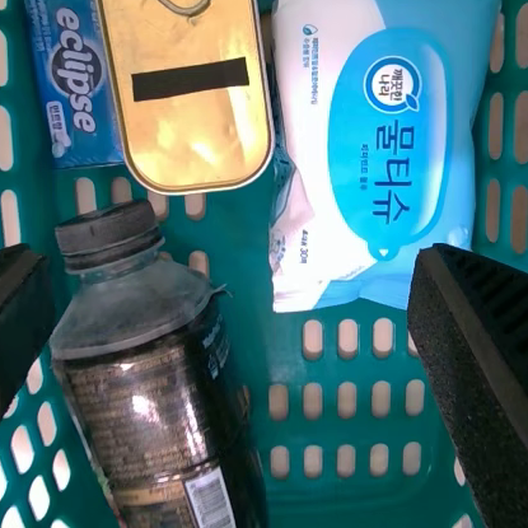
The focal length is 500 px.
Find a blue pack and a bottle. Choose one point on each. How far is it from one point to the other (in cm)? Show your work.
Blue pack: pixel (60, 6), depth ≈ 20.1 cm
Bottle: pixel (143, 363), depth ≈ 18.4 cm
Difference in the image plane ≈ 14.5 cm
Depth difference = 20.1 - 18.4 = 1.7 cm
Distance = √(difference in the image plane² + depth difference²) = √(14.5² + 1.7²) = 14.6 cm
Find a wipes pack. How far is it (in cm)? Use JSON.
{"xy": [383, 41], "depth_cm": 17.7}
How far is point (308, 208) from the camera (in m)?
0.193
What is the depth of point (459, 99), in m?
0.179
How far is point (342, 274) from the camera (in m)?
0.201
